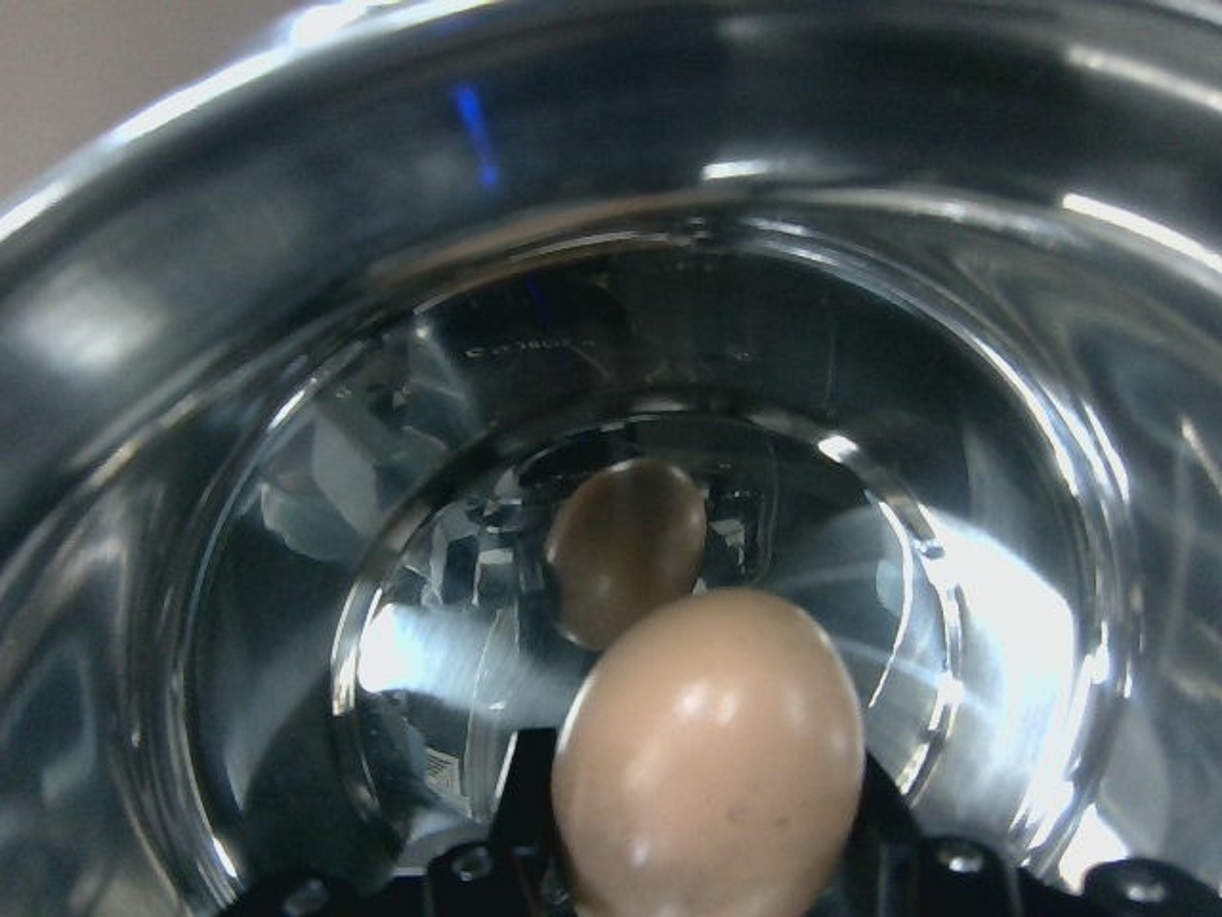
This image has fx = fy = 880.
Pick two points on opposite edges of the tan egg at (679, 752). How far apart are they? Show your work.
Physical size ≈ 4.5 cm
Edge pixels: (558, 752), (863, 752)
Size in the image = 863 - 558 = 305 px
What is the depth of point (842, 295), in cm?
15.1
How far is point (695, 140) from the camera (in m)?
0.095
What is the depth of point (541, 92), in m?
0.083
